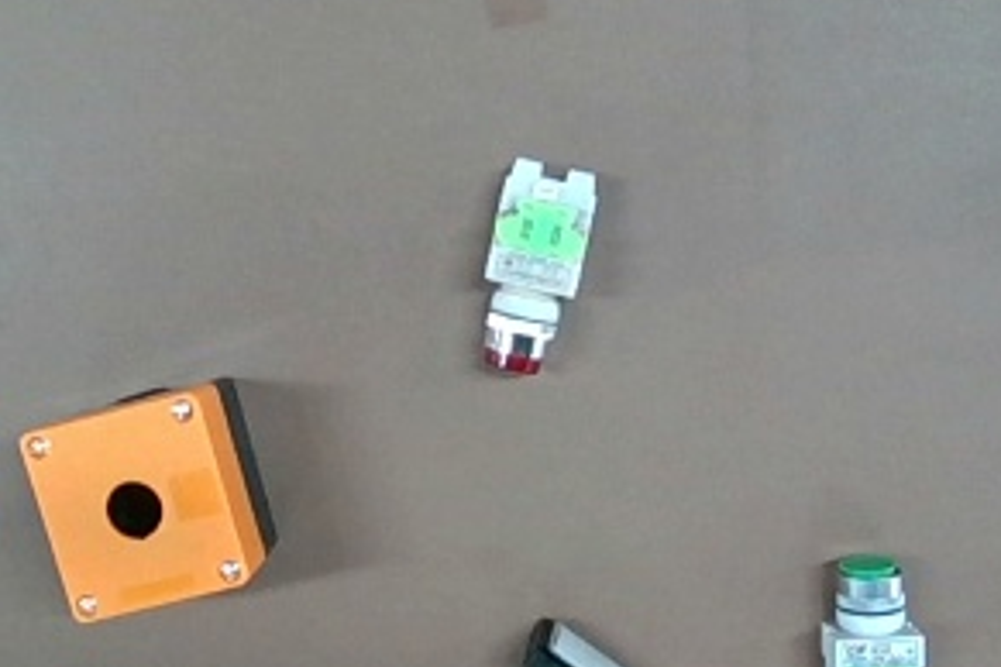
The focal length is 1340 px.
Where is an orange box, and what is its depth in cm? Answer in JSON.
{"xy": [153, 496], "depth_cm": 51.7}
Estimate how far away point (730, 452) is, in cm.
56.2
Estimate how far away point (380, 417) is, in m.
0.562
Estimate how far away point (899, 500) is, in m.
0.564
